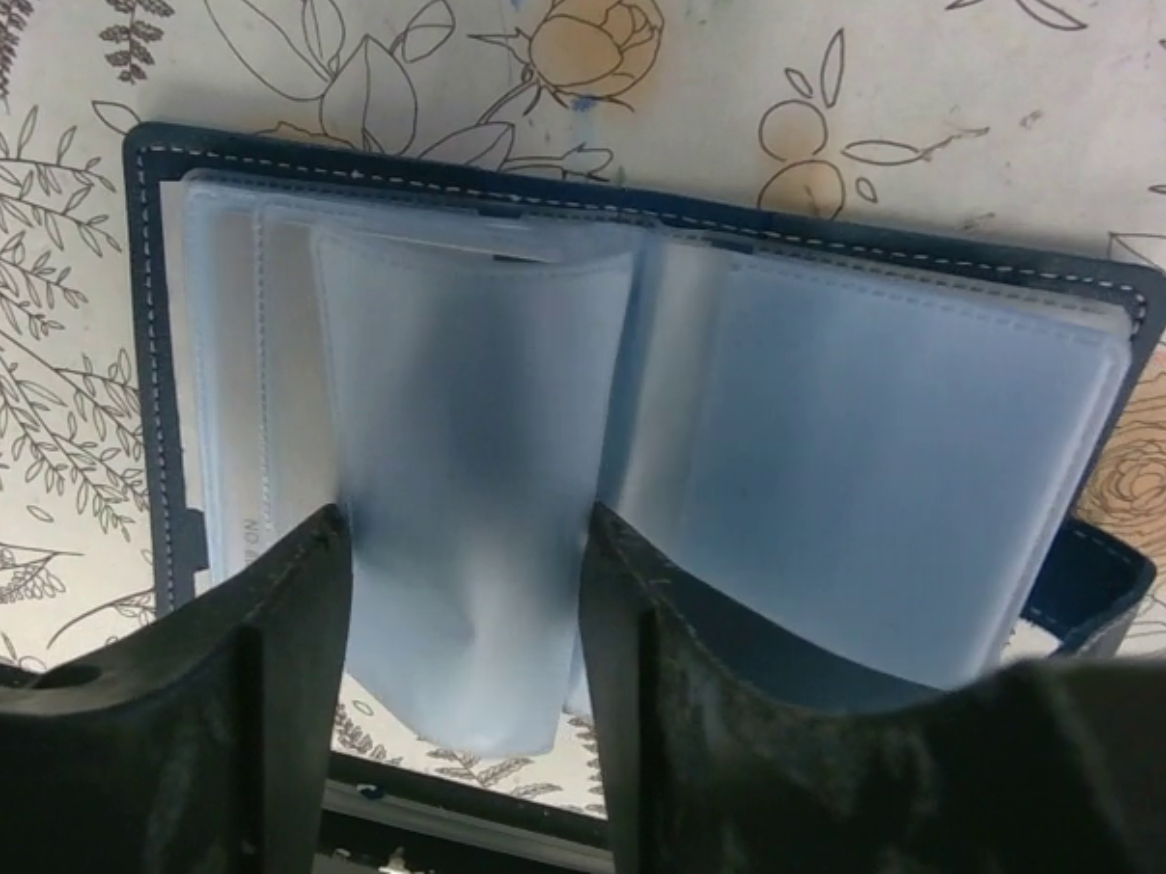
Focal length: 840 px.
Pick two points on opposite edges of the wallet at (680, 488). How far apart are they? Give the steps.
True size ≈ 17.5 cm
Edges: (148, 413), (1134, 552)
Apparent size = √((1134 - 148)² + (552 - 413)²) = 996 px
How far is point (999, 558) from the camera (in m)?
0.12
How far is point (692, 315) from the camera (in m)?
0.13
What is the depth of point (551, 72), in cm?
12.4
